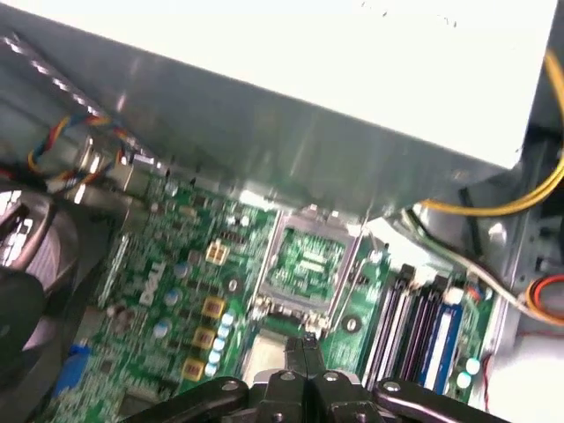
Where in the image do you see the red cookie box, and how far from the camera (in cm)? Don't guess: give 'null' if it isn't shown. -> null
